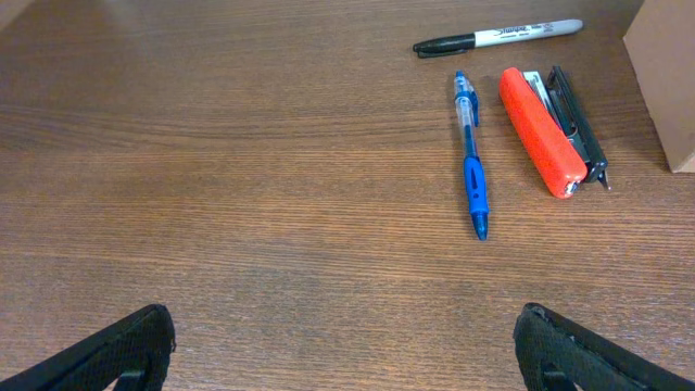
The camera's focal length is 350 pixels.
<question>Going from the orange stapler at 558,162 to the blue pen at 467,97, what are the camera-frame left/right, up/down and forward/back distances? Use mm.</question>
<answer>left by 36 millimetres; up by 53 millimetres; forward by 54 millimetres</answer>
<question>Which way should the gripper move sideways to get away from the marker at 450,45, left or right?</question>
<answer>left</answer>
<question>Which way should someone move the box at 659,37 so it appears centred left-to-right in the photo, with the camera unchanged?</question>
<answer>left</answer>
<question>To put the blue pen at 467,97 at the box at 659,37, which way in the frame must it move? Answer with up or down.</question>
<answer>up</answer>
